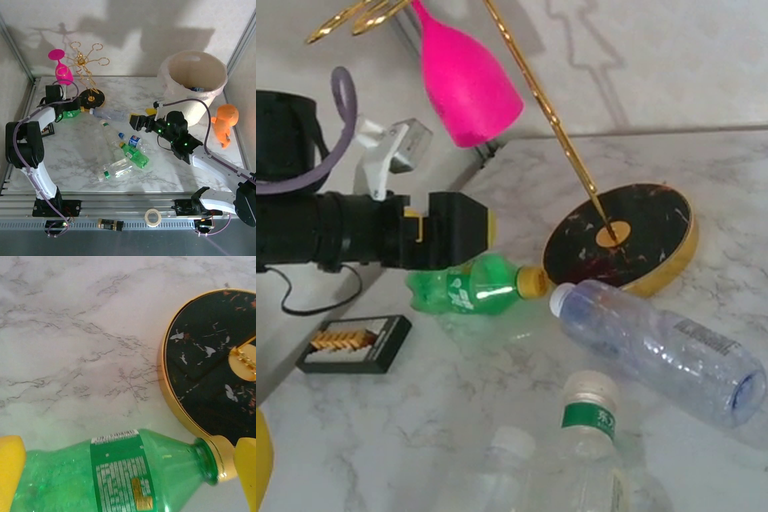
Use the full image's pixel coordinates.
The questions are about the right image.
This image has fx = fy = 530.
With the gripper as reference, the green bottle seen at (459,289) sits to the left.
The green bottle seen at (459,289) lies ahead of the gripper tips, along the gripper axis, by 37 centimeters.
